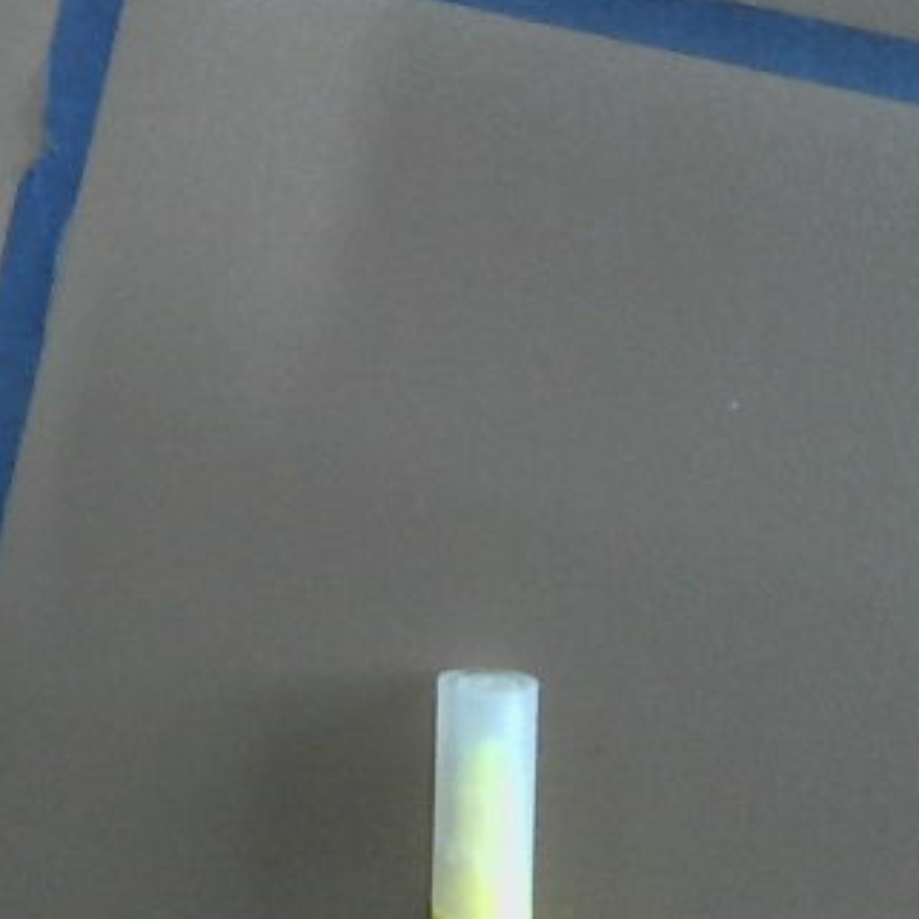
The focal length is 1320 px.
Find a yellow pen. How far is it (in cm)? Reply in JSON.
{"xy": [479, 751], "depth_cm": 20.7}
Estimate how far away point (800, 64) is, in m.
0.217
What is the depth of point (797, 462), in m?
0.215
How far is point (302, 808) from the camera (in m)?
0.213
